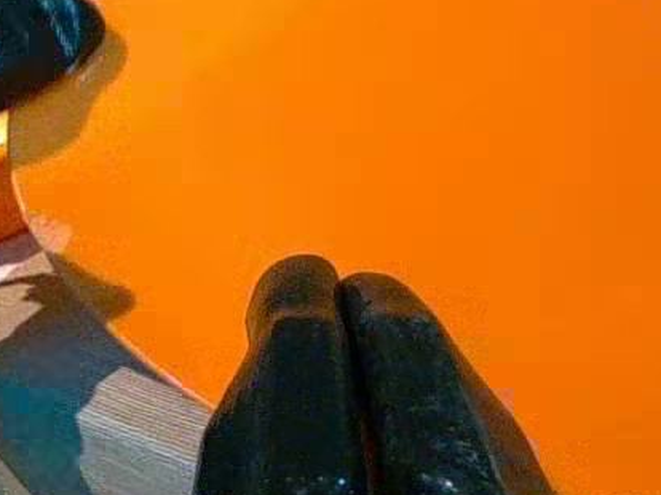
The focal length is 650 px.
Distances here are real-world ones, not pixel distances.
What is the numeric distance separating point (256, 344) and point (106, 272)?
11.6cm

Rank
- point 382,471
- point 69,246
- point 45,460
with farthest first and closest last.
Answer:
point 45,460
point 69,246
point 382,471

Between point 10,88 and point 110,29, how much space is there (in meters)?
0.036

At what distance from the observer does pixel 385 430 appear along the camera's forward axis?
0.209 ft

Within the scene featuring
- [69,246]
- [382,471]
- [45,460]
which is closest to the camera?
[382,471]

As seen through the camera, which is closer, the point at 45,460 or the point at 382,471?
the point at 382,471

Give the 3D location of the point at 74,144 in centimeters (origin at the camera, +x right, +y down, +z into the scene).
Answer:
(-7.6, -3.1, 18.6)

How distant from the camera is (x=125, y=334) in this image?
172 millimetres

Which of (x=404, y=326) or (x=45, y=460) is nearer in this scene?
(x=404, y=326)

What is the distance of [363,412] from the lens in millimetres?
67

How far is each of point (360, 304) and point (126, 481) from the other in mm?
148

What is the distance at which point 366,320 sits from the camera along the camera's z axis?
77 mm

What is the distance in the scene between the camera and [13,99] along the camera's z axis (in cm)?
18.1

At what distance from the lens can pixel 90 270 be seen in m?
0.176

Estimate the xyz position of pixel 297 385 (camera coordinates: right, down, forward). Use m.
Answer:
(-0.003, 0.014, 0.064)

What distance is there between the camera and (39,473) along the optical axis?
0.237m

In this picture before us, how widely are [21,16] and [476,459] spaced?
0.180 m

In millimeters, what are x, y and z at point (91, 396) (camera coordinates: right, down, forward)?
(-76, 48, 200)

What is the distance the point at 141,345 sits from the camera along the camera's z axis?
170 mm

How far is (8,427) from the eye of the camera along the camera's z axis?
0.228m

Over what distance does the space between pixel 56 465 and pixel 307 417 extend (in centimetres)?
19.7

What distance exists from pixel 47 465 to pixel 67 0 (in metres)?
0.161
